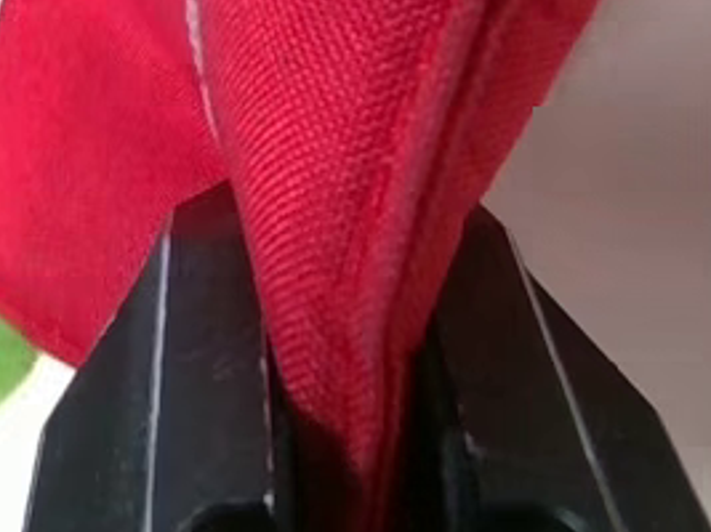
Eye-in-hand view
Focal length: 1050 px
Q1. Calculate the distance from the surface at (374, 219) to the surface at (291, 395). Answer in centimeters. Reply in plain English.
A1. The surface at (374, 219) and the surface at (291, 395) are 1.2 centimetres apart.

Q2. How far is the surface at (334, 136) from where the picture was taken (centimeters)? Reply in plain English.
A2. The range from the camera to the surface at (334, 136) is 6.5 centimetres.

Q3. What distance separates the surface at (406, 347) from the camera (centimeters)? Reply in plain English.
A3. The camera sees the surface at (406, 347) at a depth of 6.4 centimetres.

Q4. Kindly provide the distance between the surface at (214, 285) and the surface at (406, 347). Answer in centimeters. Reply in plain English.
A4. Straight-line distance, the surface at (214, 285) to the surface at (406, 347): 1.3 centimetres.

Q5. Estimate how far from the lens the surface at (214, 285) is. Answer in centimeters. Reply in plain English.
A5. From the lens, the surface at (214, 285) is about 6.7 centimetres away.

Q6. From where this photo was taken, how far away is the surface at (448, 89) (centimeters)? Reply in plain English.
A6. From the lens, the surface at (448, 89) is about 6.2 centimetres away.

